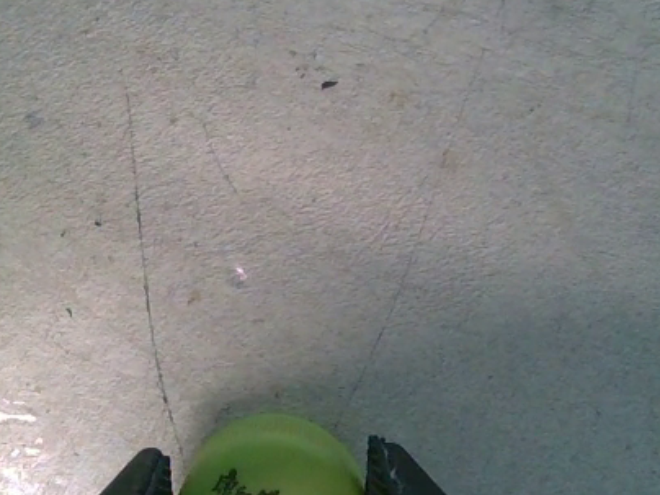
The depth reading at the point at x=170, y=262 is 10 cm.
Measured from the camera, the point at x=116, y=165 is 10 cm away.
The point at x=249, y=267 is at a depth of 10 cm.
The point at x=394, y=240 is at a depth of 10 cm.
